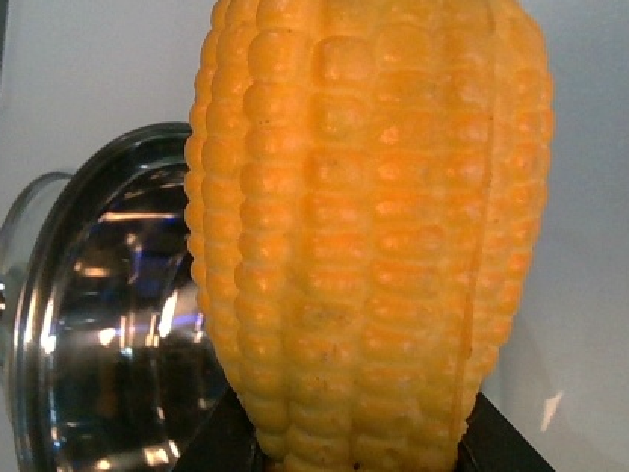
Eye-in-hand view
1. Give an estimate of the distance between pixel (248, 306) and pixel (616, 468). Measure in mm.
277
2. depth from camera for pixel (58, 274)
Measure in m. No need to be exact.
0.33
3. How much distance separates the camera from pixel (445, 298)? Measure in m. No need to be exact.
0.07
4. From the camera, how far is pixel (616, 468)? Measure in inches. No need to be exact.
11
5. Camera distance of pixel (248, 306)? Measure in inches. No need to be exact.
3
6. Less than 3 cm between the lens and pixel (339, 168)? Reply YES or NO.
NO
